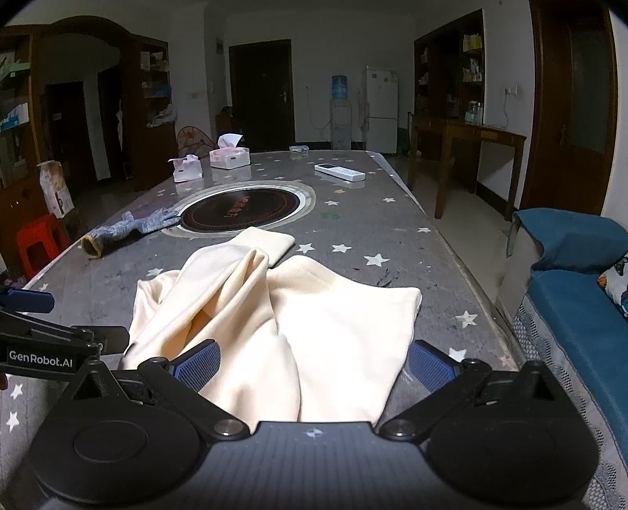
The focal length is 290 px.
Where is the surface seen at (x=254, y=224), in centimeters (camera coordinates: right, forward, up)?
(-9.7, 46.6, 7.6)

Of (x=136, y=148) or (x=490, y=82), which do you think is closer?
(x=490, y=82)

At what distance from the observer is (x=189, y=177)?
0.753m

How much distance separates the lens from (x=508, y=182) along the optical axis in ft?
6.781

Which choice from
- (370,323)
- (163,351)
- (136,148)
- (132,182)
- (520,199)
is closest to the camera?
(163,351)

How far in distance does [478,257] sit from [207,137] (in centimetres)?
371.4

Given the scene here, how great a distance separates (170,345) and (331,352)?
0.386 feet

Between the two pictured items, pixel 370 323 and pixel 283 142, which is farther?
pixel 283 142

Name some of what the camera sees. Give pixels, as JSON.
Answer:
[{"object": "blue sofa", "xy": [581, 298]}]

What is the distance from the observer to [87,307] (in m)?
0.281

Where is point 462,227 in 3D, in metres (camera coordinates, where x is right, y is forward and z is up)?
(1.144, 2.016, 0.335)

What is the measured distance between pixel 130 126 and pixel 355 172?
3.703 m

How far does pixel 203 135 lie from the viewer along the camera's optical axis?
3621 millimetres

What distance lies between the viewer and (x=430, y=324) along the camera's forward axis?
0.834 ft

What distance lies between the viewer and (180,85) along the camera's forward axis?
3250 millimetres

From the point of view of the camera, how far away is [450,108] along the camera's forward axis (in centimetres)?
340.2

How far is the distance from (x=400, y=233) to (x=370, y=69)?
4.351 m

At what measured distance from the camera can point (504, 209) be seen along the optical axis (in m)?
2.184
